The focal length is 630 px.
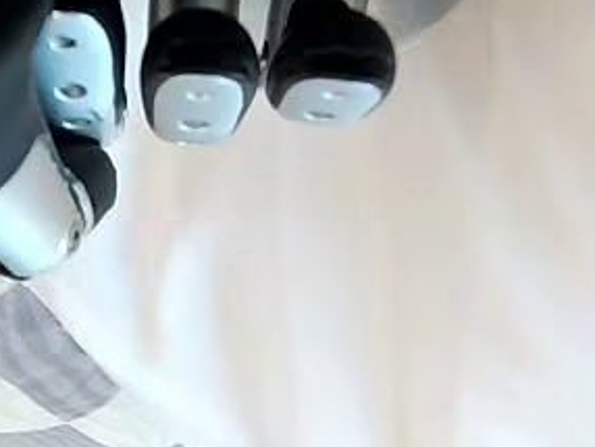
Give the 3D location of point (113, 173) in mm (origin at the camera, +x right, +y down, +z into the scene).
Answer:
(-34, -9, 112)

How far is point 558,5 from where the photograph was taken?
125mm

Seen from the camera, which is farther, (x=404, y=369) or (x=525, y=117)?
(x=404, y=369)

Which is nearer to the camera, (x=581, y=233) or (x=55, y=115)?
(x=55, y=115)

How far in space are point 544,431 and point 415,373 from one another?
0.106 feet

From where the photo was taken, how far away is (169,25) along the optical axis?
88 mm

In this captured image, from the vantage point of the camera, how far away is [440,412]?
193 mm

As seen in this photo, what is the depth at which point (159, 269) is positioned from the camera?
0.667ft

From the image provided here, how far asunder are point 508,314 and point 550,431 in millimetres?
38

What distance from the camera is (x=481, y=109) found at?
0.473ft

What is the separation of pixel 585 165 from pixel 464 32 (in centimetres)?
3.4

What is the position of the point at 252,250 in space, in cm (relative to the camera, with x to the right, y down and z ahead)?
(-1.3, 0.8, 18.9)

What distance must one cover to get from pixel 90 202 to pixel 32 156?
2.4cm

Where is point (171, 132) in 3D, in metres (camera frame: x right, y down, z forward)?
(-0.019, -0.014, 0.096)

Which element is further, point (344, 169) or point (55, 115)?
point (344, 169)

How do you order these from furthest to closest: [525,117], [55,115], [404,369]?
[404,369], [525,117], [55,115]

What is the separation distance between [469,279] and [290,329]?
0.06m

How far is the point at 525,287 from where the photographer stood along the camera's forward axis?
0.16 meters

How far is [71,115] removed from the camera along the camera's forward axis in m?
0.09

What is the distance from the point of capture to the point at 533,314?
0.16 meters

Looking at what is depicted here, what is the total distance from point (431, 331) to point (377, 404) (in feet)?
0.13

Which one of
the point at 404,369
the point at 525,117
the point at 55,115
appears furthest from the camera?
the point at 404,369

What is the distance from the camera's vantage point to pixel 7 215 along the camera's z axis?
8.2 centimetres
